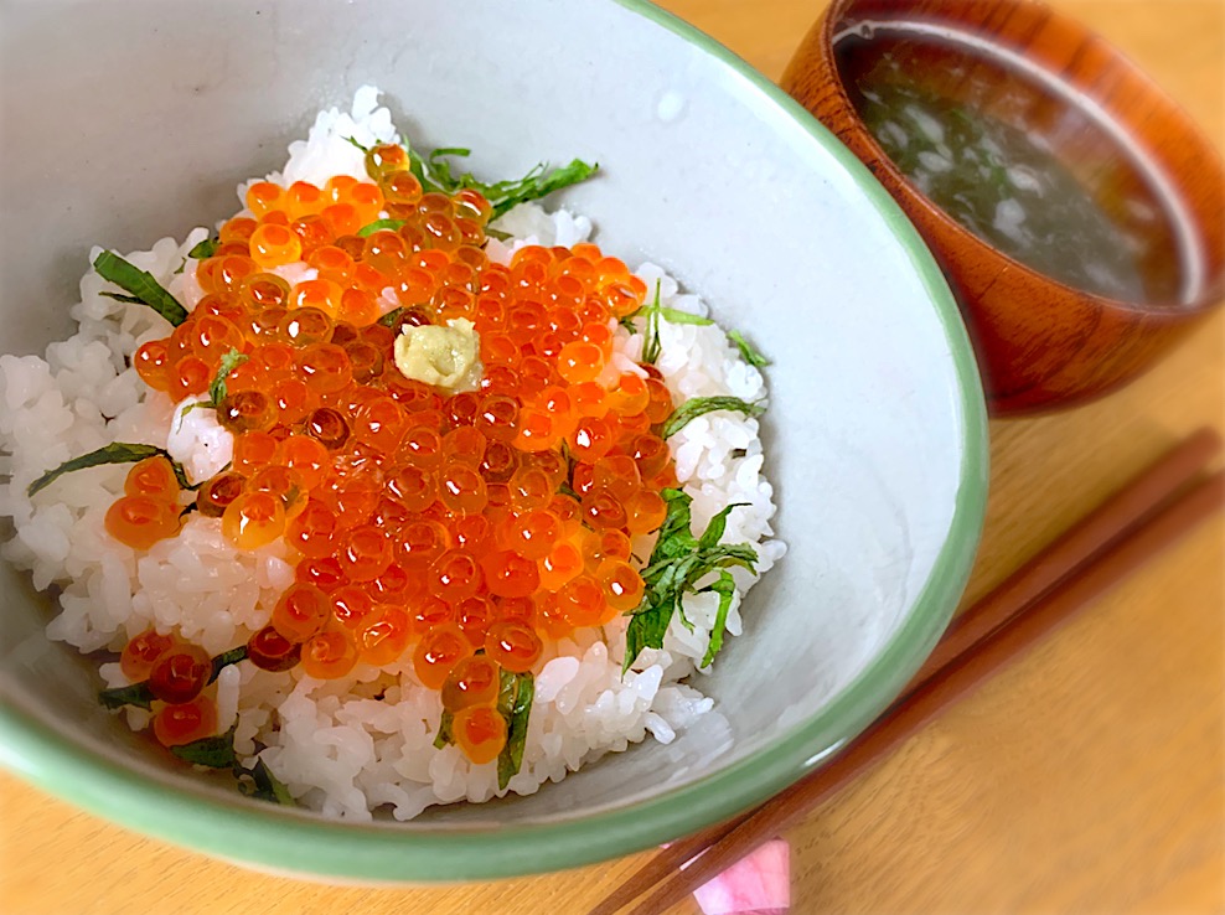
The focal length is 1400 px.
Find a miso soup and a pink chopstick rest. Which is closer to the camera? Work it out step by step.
Miso soup: at (1016, 163), depth ≈ 31.9 cm
Pink chopstick rest: at (751, 884), depth ≈ 24.1 cm
Depths: 24.1 < 31.9
Answer: pink chopstick rest
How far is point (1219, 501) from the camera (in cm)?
31.4
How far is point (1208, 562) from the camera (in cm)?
32.2
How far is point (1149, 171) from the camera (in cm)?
31.2
